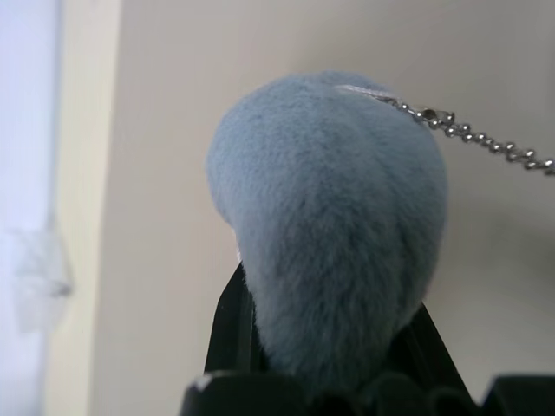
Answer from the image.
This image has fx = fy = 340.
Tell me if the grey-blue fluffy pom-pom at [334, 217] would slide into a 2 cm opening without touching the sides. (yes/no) no
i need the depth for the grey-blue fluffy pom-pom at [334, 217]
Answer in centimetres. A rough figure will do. Around 6 cm.
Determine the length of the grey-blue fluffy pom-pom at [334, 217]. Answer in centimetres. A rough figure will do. close to 6 cm
